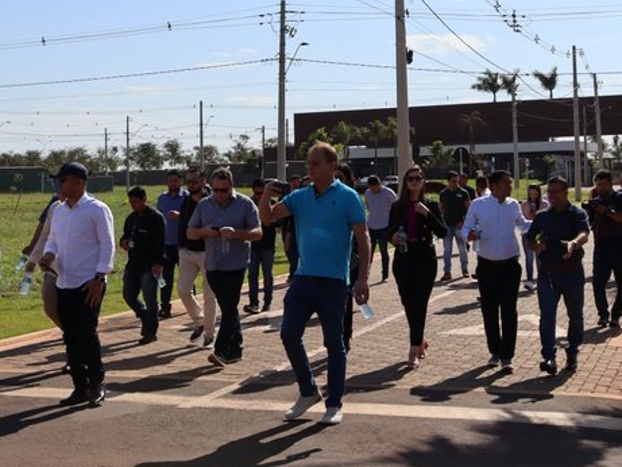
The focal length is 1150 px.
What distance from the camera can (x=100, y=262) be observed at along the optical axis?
868 centimetres

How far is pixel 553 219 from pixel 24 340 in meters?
5.83

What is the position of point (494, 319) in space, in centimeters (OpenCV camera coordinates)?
(161, 75, 1018)

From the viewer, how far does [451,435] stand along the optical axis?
25.4 ft

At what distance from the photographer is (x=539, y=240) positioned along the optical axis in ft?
33.7

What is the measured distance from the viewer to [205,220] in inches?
417

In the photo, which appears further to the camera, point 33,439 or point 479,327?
point 479,327

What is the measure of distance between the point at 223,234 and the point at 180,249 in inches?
104

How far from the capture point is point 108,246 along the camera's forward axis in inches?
342

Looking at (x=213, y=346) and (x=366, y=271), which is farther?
(x=213, y=346)

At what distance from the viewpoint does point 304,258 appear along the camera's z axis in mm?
8217

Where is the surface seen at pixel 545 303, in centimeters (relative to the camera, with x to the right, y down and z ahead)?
(204, 60, 1004)

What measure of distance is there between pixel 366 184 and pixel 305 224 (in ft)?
32.9

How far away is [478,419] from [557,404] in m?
0.87

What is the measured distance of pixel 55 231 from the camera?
8841 millimetres

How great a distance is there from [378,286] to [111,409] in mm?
9699

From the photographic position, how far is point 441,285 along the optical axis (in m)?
18.5

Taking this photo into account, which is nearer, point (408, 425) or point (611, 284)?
point (408, 425)

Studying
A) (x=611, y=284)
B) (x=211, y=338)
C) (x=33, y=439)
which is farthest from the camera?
(x=611, y=284)

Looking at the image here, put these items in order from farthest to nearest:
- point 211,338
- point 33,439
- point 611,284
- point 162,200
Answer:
point 611,284, point 162,200, point 211,338, point 33,439

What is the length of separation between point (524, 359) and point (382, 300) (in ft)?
18.0

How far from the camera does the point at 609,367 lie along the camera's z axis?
10524 millimetres

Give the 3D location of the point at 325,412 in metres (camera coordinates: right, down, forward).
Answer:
(0.11, 1.26, 8.26)
